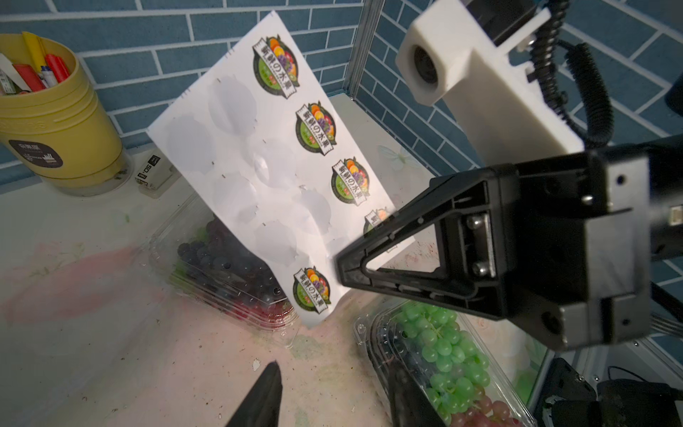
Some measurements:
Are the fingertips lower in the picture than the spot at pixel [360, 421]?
no
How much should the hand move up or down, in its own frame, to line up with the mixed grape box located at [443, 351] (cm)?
16.7 down
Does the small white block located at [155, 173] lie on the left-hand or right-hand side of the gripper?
left
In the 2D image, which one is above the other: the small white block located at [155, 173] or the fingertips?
the small white block located at [155, 173]
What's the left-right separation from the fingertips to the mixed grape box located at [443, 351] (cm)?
13.3 right
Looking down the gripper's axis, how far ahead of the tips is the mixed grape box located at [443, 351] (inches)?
5.3
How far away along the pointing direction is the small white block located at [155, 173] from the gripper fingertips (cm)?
30.7
